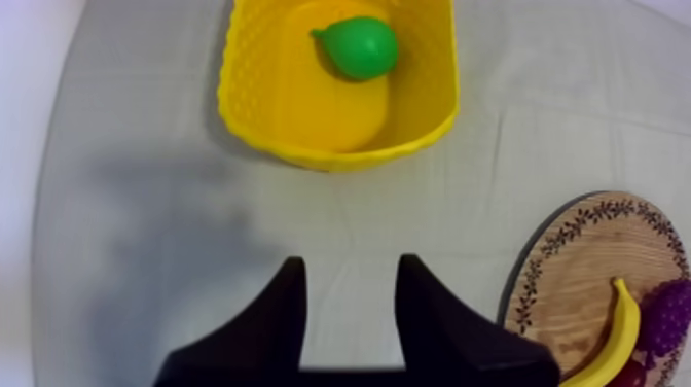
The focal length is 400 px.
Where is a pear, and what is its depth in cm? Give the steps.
Pixel: (358, 46)
Opposite edges: (329, 58), (395, 36)
Apparent size = sqrt((395 - 329)^2 + (58 - 36)^2) = 70 px
Real size: about 6.9 cm
Depth = focal length * real size / apparent size = 400 * 6.9 / 70 = 39.4 cm
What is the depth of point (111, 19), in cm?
41.7
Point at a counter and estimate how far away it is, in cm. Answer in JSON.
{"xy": [535, 124], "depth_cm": 42.3}
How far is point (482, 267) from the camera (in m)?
0.402
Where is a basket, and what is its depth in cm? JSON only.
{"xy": [308, 154], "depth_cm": 28.8}
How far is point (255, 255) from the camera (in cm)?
39.6
